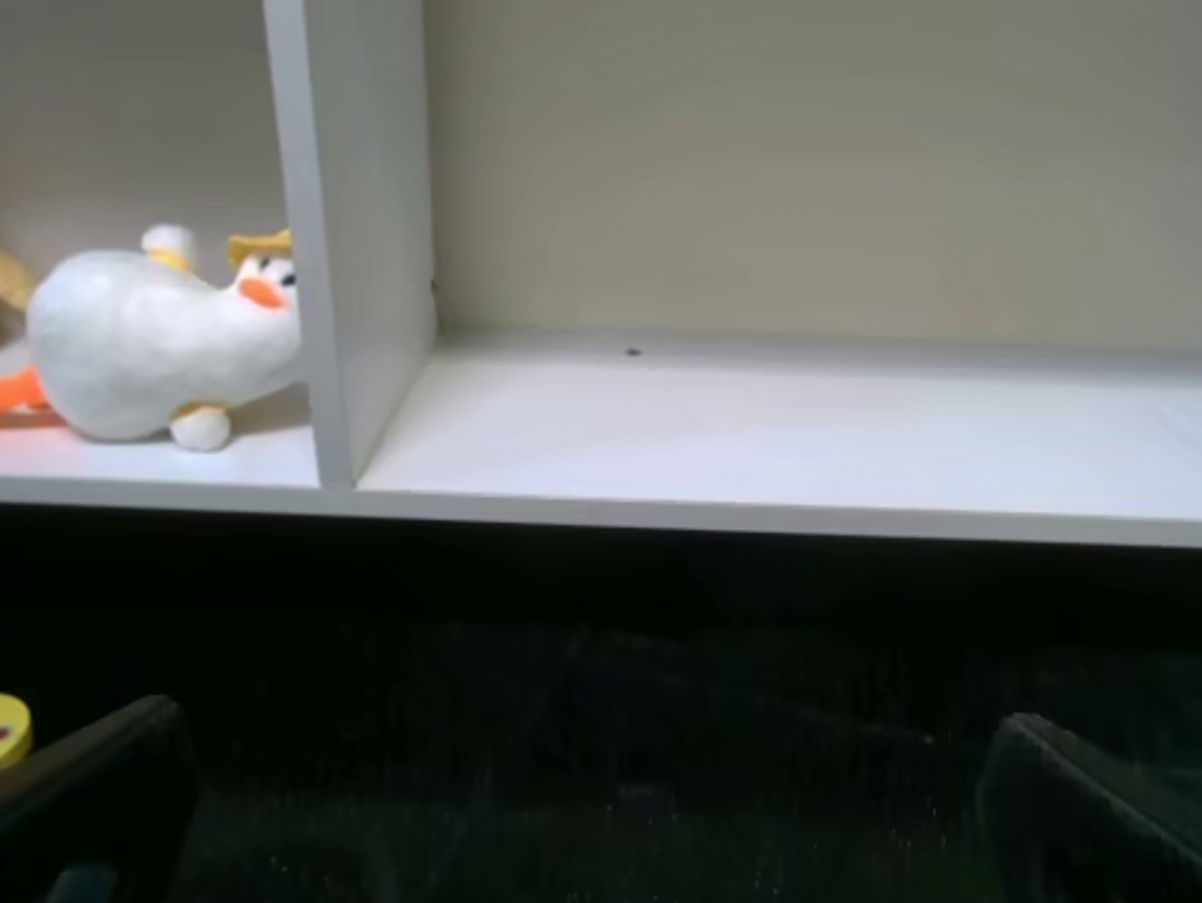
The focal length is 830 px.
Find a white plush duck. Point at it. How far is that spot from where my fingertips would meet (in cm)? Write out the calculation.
Where the fingertips would meet: pixel (591, 720), depth ≈ 9.9 cm
White plush duck: pixel (163, 351), depth ≈ 32.2 cm
Ahead = object depth − fingertip depth = 32.2 − 9.9 = 22.3 cm
Right of the fingertips ≈ -16.6 cm
Down from the fingertips ≈ -7.5 cm
Total distance = √(ahead² + right² + down²) = √(22.3² + (-16.6)² + (-7.5)²) = 28.8 cm
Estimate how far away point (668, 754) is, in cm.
32.3
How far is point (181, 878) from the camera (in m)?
0.269
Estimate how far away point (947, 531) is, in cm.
31.3
